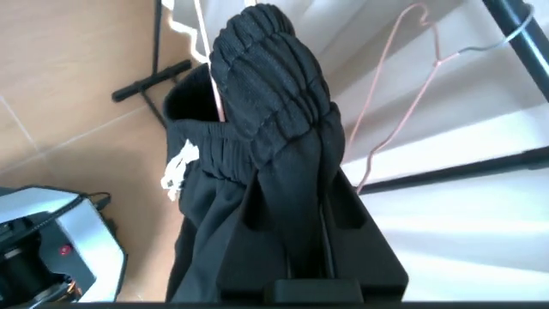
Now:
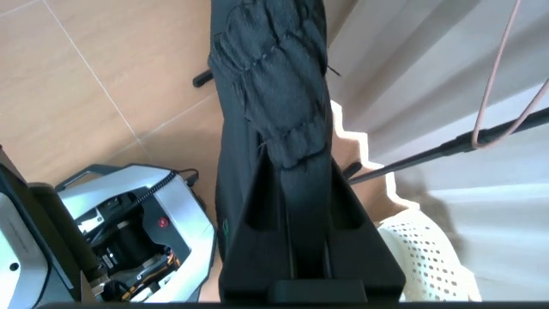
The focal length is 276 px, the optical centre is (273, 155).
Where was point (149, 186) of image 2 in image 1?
[51, 211]
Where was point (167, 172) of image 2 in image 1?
[74, 195]
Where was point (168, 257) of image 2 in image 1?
[68, 286]
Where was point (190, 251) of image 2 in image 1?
[94, 279]
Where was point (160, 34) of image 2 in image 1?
[77, 41]
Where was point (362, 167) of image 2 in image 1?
hidden
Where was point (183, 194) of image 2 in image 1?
[90, 219]
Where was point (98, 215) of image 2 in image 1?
out of view
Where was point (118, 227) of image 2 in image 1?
[6, 256]
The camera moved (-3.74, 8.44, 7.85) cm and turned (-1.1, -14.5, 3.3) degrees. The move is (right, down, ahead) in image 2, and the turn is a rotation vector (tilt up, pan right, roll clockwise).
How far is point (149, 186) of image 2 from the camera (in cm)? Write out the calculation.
Same point in image 1: (51, 211)
Lens distortion: small
Without the rotation = (51, 211) rotated by (1.1, 14.5, -3.3) degrees = (152, 207)
Parallax in y = 207 - 186 = 21 px
Pixels from centre = 207 - 155 = 52 px
Depth = (focal length * move down - pixels from centre * move ahead) / parallax = (276 * 8.44 - 52 * 7.85) / 21 = (2329.44 - 408.2) / 21 = 1921.24 / 21 = 91.5 cm
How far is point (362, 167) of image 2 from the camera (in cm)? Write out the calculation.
Same point in image 1: hidden, so can't triangulate
Depth by eye ≈ 139.2 cm
